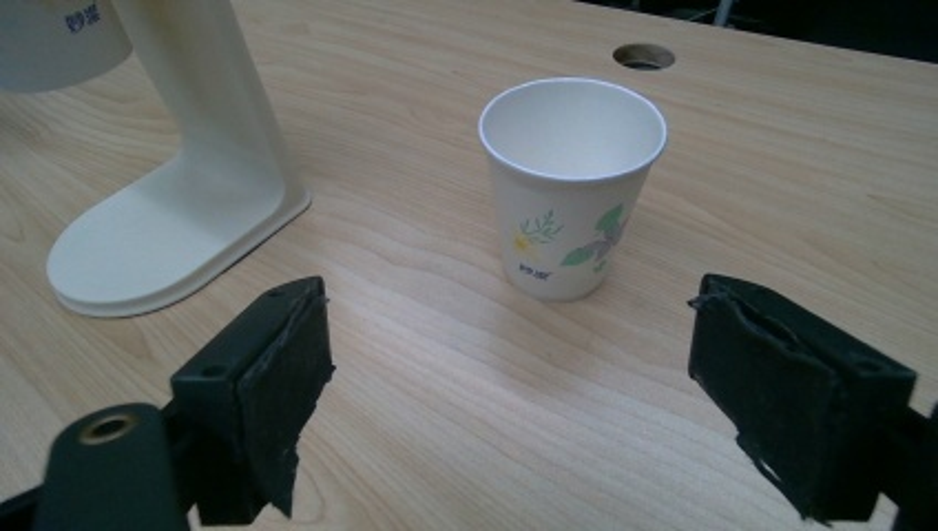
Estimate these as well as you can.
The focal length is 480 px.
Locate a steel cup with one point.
not found
How wide is the paper cup near (574, 182) where the fingers would close on it, in centimetres? Digits only.
6.4
